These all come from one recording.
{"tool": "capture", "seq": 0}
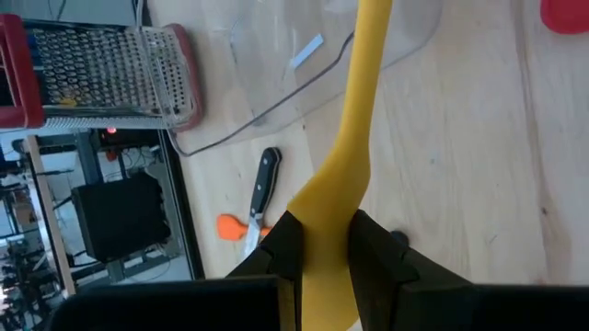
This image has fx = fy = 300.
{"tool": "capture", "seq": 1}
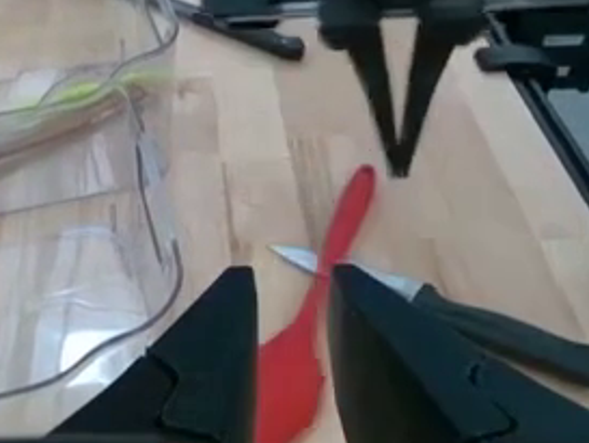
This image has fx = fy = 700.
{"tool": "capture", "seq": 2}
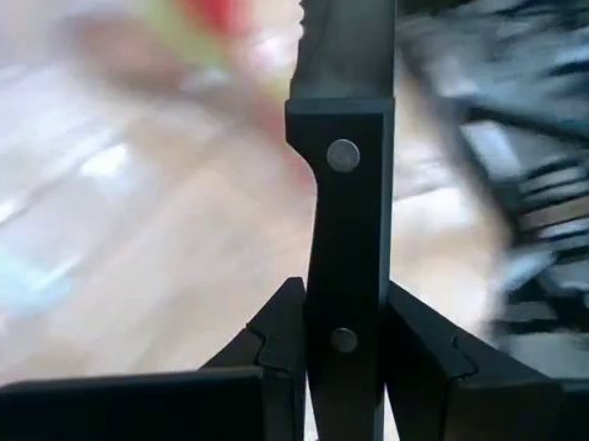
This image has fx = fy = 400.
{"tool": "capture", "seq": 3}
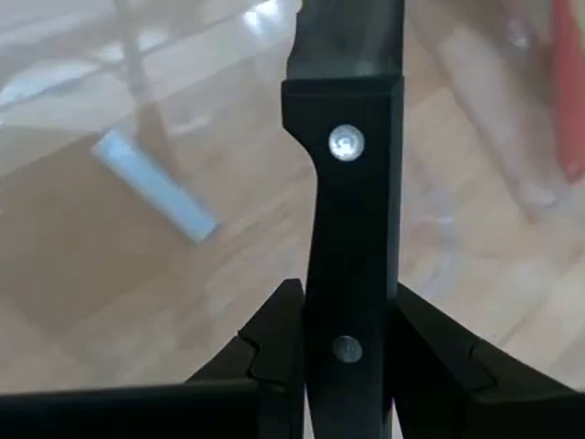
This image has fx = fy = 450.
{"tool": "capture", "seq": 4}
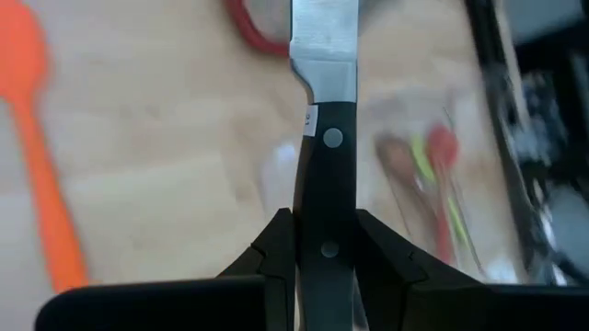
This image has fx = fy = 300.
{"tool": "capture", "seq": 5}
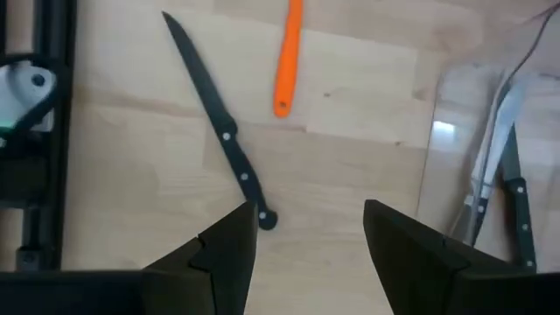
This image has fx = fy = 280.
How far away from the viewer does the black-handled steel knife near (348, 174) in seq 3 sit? 72 millimeters
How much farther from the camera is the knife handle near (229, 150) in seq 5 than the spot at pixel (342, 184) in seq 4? 170 millimeters
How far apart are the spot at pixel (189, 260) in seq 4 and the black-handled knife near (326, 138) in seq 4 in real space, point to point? 196 millimeters
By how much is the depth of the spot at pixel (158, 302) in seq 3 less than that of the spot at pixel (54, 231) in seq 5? 93 millimeters
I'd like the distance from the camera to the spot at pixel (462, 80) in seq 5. 280 millimeters
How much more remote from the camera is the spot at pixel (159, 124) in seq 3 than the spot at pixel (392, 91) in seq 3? 74 millimeters
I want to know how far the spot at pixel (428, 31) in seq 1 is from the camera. 309 millimeters
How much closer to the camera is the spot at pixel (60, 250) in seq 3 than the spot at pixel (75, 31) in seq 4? 78 millimeters
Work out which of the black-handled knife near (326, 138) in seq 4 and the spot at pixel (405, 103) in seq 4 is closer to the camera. the black-handled knife near (326, 138) in seq 4
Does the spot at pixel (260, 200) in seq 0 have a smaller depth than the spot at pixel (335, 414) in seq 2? no
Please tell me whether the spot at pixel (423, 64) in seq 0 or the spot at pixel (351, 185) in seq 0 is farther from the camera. the spot at pixel (423, 64) in seq 0
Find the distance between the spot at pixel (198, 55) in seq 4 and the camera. 258 millimeters
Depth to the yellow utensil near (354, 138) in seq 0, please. 85 millimeters
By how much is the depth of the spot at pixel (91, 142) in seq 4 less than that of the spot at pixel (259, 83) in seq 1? 328 millimeters
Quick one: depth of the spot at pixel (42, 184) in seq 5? 220 millimeters
